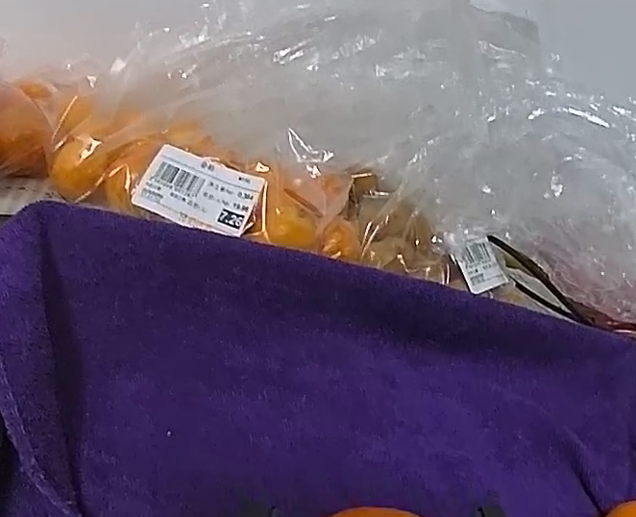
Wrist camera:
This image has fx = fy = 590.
Distance of the spot at pixel (349, 277) from the lens? Measure in inches.
9.7 inches

Can you tell how much farther the camera is from the spot at pixel (144, 180) than from the spot at pixel (293, 383)? Measure in inches.
2.3 inches

The spot at pixel (452, 265) — depth? Measure in inches.
12.3 inches

I'd like the distance from the camera to the spot at pixel (489, 256). Measure in inches.
13.0 inches

How far does the camera sit from the spot at pixel (494, 160)? Measure in inches.
14.9 inches

From the camera, how far is the spot at pixel (476, 165)? Measure in inches.
14.5 inches

